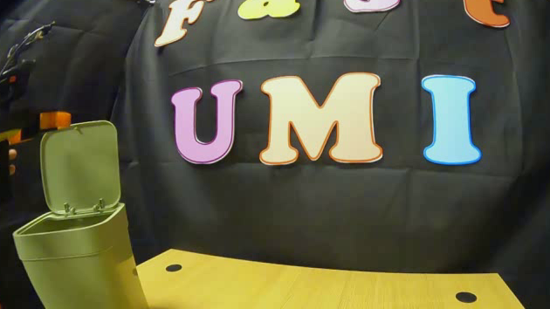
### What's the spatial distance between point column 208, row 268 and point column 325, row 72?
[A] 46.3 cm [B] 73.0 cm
B

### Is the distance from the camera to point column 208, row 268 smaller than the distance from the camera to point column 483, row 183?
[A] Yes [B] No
B

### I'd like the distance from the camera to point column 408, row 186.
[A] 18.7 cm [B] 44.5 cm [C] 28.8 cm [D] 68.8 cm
D

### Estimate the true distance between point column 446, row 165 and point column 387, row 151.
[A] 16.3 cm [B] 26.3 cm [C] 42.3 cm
A

